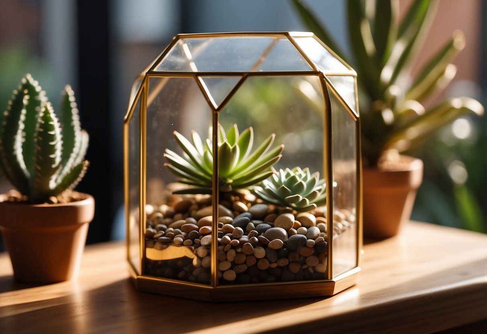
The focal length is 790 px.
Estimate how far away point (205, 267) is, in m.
0.61
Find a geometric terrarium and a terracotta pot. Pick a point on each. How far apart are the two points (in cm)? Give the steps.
Geometric terrarium: at (244, 169), depth ≈ 64.8 cm
Terracotta pot: at (390, 196), depth ≈ 80.7 cm
Difference across the image ≈ 15.2 cm
Depth difference = 80.7 - 64.8 = 15.9 cm
Total distance = √(difference across the image² + depth difference²) = √(15.2² + 15.9²) = 22.0 cm
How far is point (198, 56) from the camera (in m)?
0.65
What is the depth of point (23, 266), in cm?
66.6
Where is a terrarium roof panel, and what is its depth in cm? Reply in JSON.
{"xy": [233, 55], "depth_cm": 64.3}
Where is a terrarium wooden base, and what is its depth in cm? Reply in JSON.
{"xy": [247, 288], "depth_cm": 61.4}
